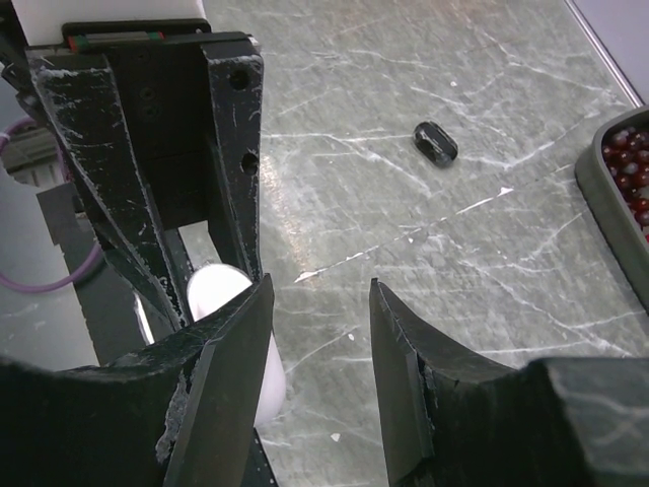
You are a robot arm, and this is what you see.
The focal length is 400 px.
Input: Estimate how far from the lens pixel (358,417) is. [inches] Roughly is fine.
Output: 17in
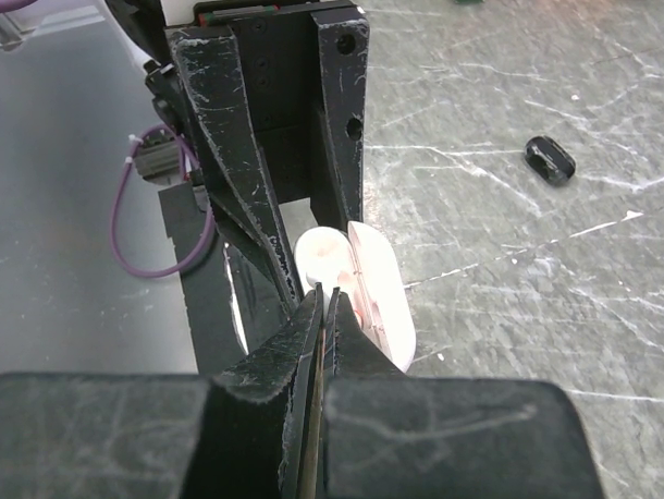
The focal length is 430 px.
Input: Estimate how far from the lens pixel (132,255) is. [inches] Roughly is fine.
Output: 20in
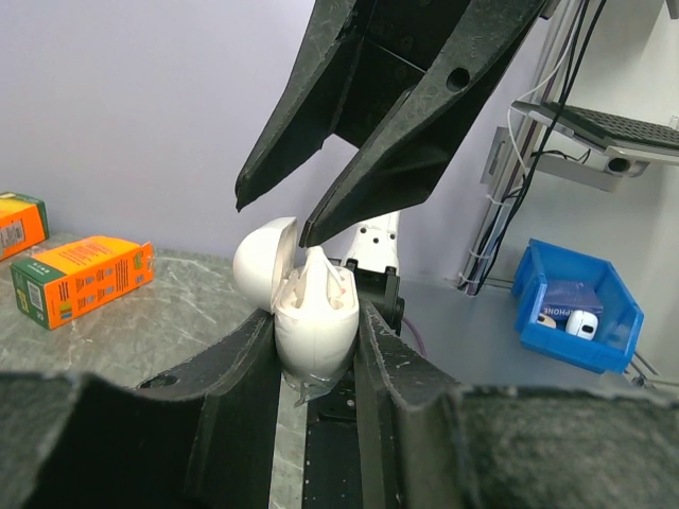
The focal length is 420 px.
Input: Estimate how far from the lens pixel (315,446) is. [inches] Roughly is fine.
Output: 17in
